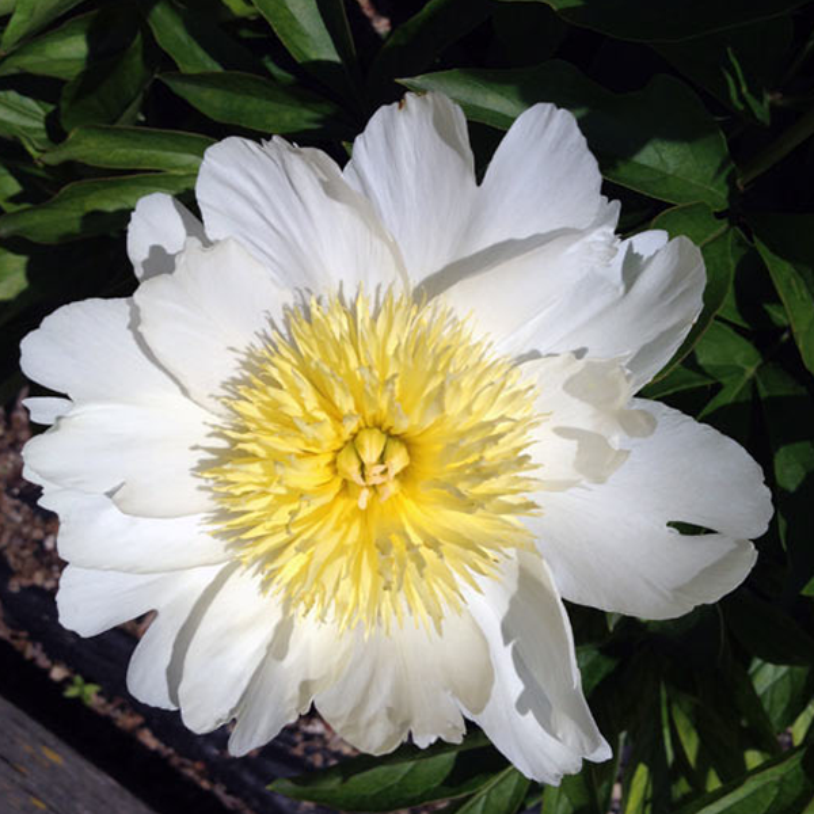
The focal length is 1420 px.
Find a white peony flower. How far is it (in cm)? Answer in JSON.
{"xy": [385, 441], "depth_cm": 29.5}
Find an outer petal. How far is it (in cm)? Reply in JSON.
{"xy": [638, 514], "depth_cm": 29.3}
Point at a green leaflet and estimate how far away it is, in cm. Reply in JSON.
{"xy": [608, 125], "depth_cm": 30.9}
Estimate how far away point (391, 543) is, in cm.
28.9
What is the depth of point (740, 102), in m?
0.333
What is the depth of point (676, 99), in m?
0.309
